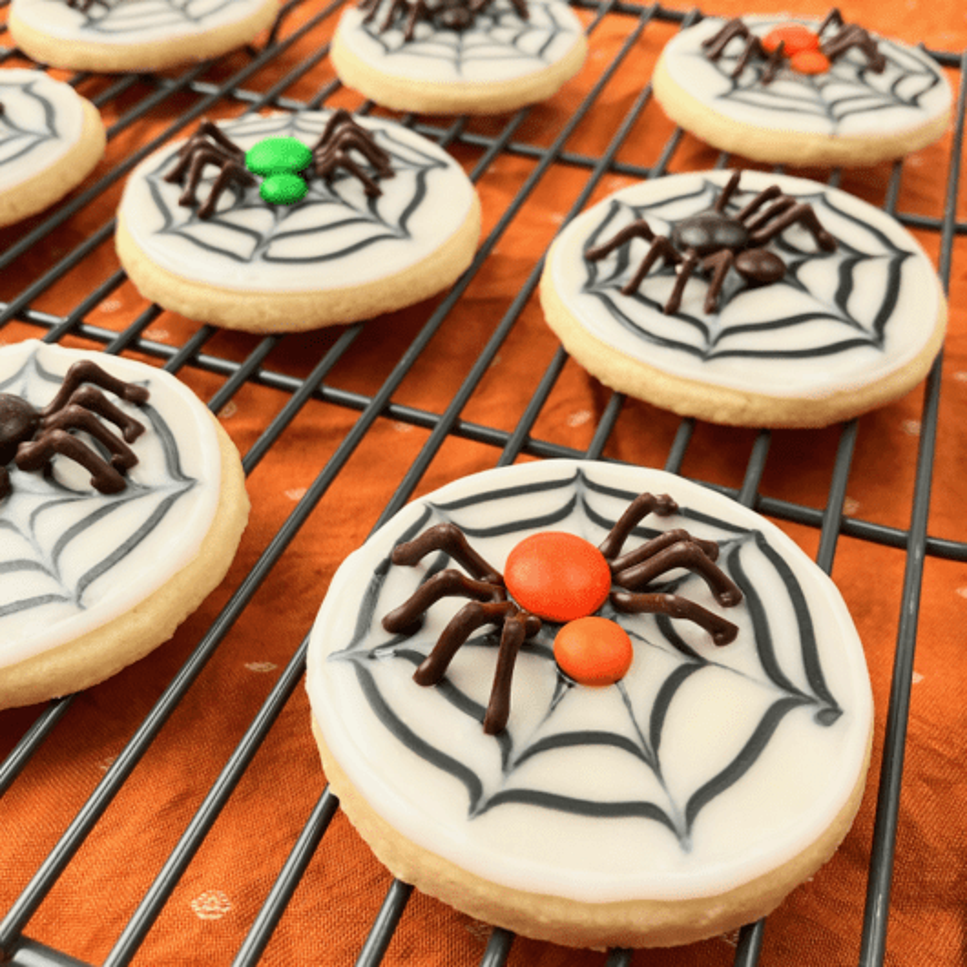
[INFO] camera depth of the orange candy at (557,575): 19.6 cm
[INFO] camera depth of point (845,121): 31.7 cm
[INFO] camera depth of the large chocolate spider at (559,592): 19.6 cm
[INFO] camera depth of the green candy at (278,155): 28.1 cm
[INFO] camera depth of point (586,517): 21.7 cm
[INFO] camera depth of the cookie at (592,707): 19.2 cm
